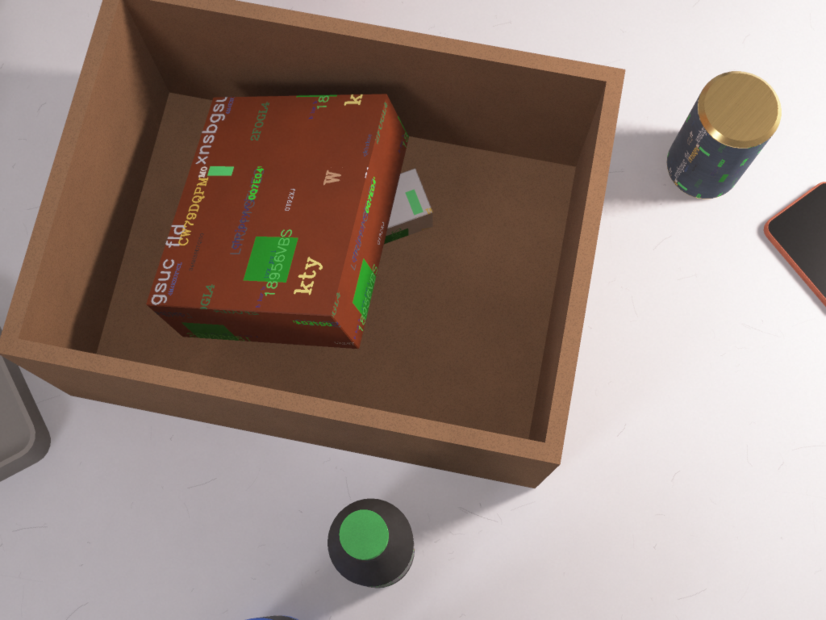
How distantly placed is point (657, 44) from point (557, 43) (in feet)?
0.302

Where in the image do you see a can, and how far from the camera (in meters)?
[723, 134], 0.857 meters

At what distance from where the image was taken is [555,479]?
0.911 meters

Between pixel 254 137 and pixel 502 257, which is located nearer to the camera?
pixel 254 137

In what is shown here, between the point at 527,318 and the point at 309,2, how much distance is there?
363mm

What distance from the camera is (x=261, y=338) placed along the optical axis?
2.833 ft

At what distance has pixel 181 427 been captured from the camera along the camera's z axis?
0.924m

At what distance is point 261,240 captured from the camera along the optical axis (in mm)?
841

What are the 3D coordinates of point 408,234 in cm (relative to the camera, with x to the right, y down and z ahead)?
(-0.4, -6.6, 95.9)

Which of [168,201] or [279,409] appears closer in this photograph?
[279,409]

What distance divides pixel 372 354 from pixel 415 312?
53 mm

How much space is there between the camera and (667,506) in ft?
2.967

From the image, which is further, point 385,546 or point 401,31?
point 401,31

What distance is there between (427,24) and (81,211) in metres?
0.372

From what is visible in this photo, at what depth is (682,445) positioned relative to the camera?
917mm

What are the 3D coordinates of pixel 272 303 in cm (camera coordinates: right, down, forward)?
(-10.4, -0.4, 81.2)

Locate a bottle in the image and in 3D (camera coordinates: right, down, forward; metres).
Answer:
(371, 543), at (-0.025, 0.143, 0.672)

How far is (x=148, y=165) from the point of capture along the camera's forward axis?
3.210ft

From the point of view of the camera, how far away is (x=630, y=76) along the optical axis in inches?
39.50
